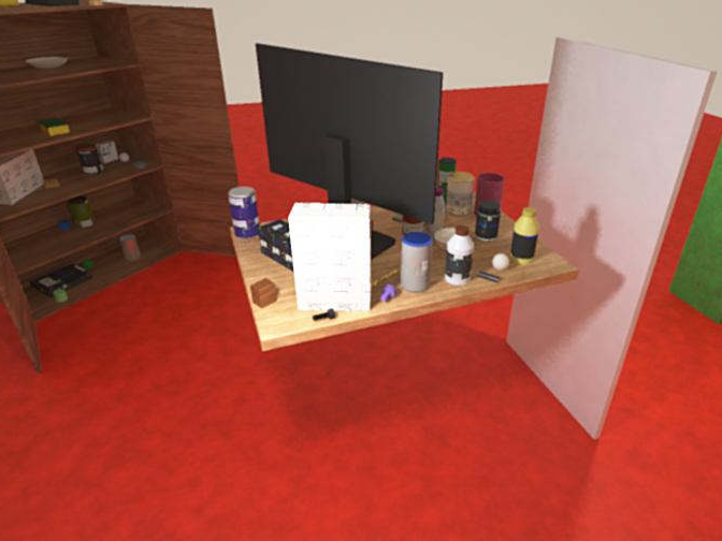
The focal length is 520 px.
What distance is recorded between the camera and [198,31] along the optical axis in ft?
7.006

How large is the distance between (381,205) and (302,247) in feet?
0.895

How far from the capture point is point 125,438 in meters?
1.706

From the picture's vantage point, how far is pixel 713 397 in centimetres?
175.5

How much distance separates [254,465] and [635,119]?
56.60 inches

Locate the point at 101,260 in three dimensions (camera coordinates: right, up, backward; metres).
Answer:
(-1.264, 0.050, -2.658)

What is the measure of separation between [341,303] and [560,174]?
0.884 metres

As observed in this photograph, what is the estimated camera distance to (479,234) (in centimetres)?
133.5

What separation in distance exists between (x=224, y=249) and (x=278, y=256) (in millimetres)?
1504

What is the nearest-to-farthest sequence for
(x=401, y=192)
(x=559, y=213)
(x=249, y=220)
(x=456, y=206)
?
(x=401, y=192) → (x=249, y=220) → (x=456, y=206) → (x=559, y=213)

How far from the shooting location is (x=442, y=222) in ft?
4.404

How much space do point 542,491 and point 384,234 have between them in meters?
0.881

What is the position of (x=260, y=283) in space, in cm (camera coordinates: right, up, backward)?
(-20.9, -2.8, -110.7)

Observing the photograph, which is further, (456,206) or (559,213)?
(559,213)

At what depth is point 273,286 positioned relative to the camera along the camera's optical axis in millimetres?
1106

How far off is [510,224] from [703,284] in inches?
51.37

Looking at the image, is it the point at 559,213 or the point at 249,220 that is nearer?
the point at 249,220

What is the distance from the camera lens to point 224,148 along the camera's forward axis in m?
2.377

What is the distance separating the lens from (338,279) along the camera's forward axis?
1.054m

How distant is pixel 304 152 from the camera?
130.5 cm

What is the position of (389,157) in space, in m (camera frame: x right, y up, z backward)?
(0.063, 0.249, -1.138)

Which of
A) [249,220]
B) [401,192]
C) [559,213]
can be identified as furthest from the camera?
[559,213]
